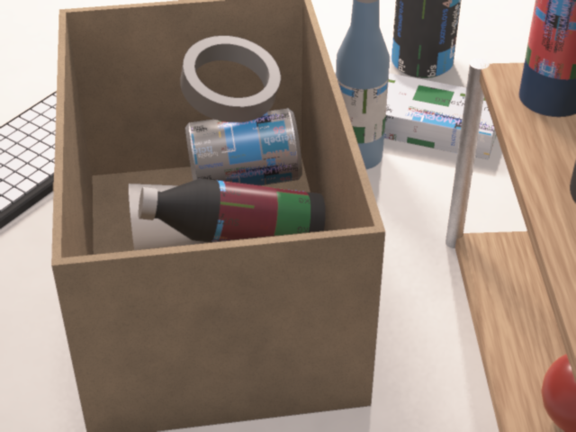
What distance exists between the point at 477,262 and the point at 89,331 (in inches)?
17.17

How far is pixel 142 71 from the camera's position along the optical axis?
1135 millimetres

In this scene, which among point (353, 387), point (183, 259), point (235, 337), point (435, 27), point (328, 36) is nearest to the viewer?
point (183, 259)

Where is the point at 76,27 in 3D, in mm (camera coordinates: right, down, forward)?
(-219, -196, 1088)

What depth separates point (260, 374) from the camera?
3.018 feet

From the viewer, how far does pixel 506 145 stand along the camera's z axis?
0.891 m

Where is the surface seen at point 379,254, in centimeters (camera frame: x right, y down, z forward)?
(7.3, 3.1, 84.2)

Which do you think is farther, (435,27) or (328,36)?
(328,36)

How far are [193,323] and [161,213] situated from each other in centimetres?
15.2

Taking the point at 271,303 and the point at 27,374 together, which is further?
the point at 27,374

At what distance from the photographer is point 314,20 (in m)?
1.062

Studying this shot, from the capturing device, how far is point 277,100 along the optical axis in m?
1.186

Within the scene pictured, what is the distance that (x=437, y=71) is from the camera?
136.2 cm

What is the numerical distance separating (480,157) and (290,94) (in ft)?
0.800

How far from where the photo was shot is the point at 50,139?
1.248 m

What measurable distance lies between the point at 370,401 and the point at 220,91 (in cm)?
39.8

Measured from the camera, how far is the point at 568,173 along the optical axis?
0.863 metres
